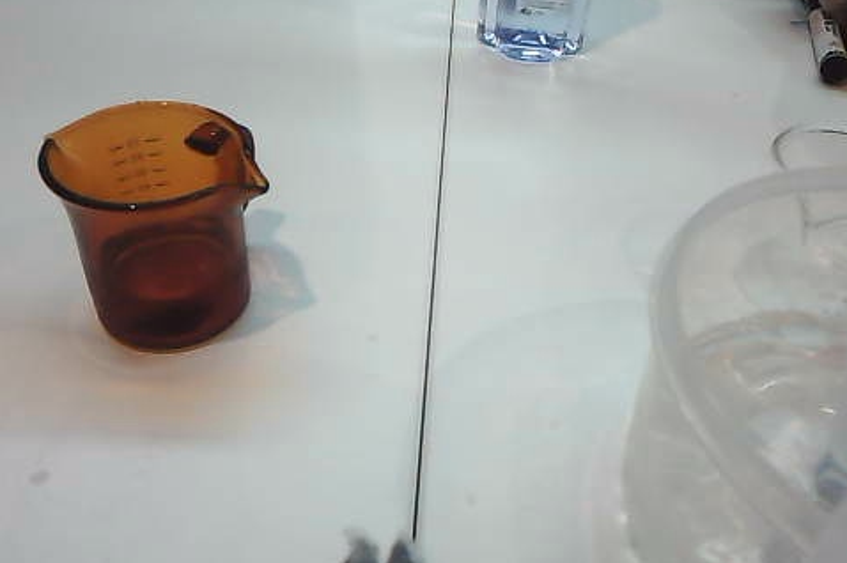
For my lab report, what is the width of the small amber measuring cup at [156, 179]? (in cm) Just the number.
5.7
How far back from the lens is the small amber measuring cup at [156, 179]? (in cm) Just the number.
27.4
